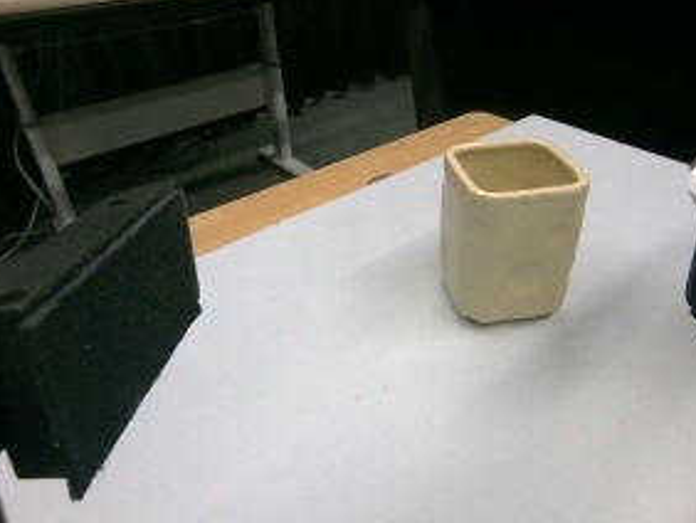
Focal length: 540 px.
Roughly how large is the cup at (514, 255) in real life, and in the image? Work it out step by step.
Actual span ≈ 12.9 cm
Edge pixels: (514, 141), (514, 321)
Span in the image = 321 - 141 = 180 px
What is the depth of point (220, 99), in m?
1.851
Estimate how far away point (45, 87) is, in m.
1.775
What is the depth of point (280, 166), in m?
2.049
